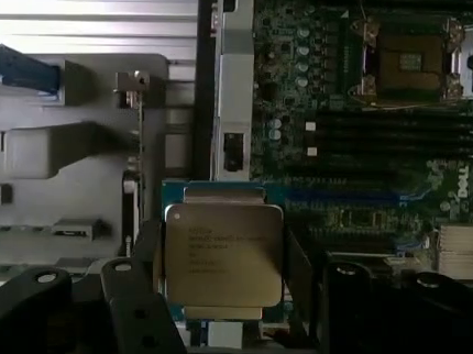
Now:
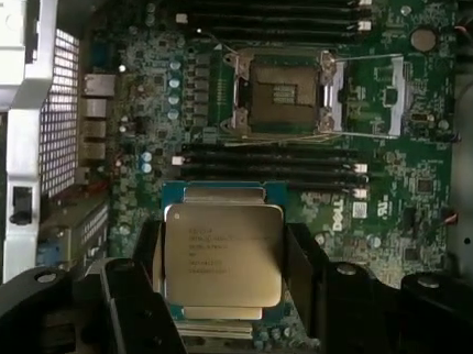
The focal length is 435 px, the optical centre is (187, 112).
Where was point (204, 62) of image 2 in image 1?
[333, 29]
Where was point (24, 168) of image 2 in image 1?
[236, 114]
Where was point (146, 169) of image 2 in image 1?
[276, 136]
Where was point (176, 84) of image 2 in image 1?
[306, 51]
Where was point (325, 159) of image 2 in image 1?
[450, 126]
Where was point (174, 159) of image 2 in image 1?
[307, 125]
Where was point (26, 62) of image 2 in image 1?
[224, 10]
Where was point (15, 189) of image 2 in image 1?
[227, 135]
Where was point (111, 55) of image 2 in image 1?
hidden
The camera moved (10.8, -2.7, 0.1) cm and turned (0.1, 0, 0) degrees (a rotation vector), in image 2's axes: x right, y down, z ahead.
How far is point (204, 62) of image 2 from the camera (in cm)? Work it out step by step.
Match in image 1: (333, 29)
Lens distortion: small
Corrected for the turn = (333, 29) rotated by (-0.1, 0, 0) degrees = (333, 30)
Disparity in x = 333 − 204 = 129 px
Pixels from centre = 333 − 187 = 146 px
Depth = (focal length × move right − pixels from centre × move ahead) / disparity = (435 × 10.8 − 146 × 0.1) / 129 = (4698 − 14.6) / 129 = 4683.4 / 129 = 36.3 cm
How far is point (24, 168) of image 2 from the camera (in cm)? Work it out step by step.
Match in image 1: (236, 114)
Lens distortion: small
Corrected for the turn = (236, 114) rotated by (-0.1, 0, 0) degrees = (236, 115)
Disparity in x = 236 − 24 = 212 px
Pixels from centre = 236 − 187 = 49 px
Depth = (focal length × move right − pixels from centre × move ahead) / disparity = (435 × 10.8 − 49 × 0.1) / 212 = (4698 − 4.9) / 212 = 4693.1 / 212 = 22.1 cm
